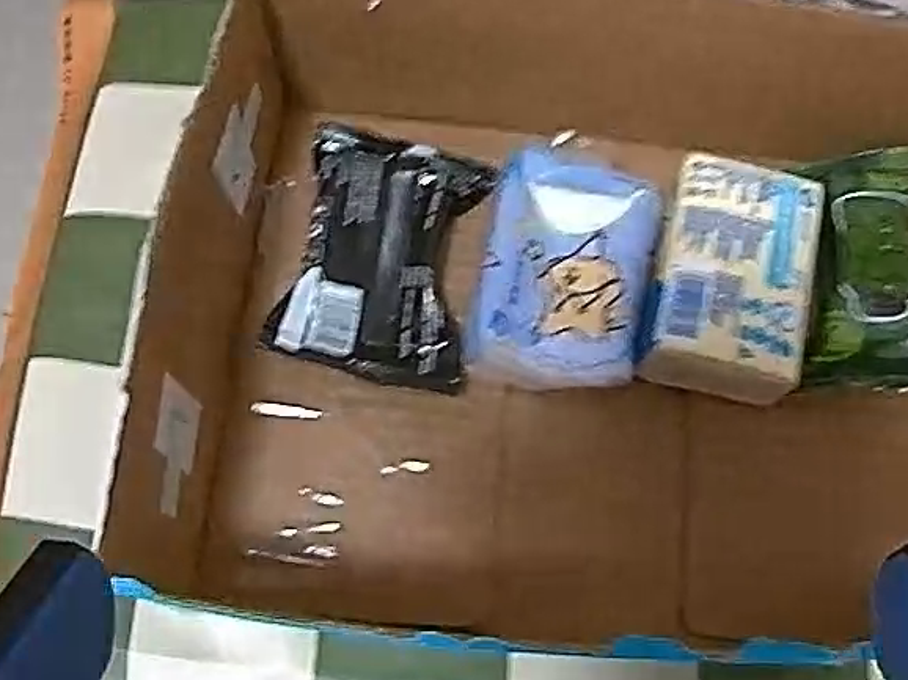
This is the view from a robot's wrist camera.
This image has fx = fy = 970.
Query: After a top-bottom mirror of this image, would the crinkled green foil pouch sit in the left or right half? Format: JSON
Result: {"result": "right"}
Query: From the viewpoint of someone standing in front of the camera but facing toward the lens, on which side, left or right, does the glossy black wrapper sit relative to the pale blue pillow-like pack? Format: JSON
Result: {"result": "right"}
Query: If the pale blue pillow-like pack is going to bump into the glossy black wrapper by moving sideways, it has to move which way in the picture, left or right? Format: JSON
Result: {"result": "left"}
